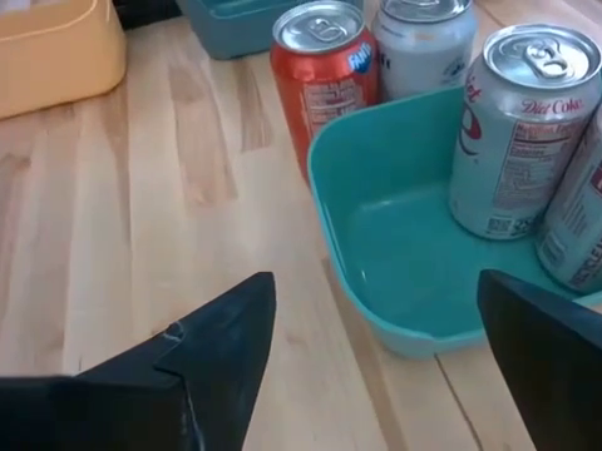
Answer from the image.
Splitting the image with a vertical line between the orange can at (x=322, y=75) and the silver can at (x=425, y=44), is the silver can at (x=425, y=44) in the left or right part?
[a] left [b] right
=> b
If the aim is to nudge the orange can at (x=322, y=75) so it ends up further from the silver can at (x=425, y=44), should the gripper contact the orange can at (x=322, y=75) on its left or right side from the camera's perspective?
[a] left [b] right
=> b
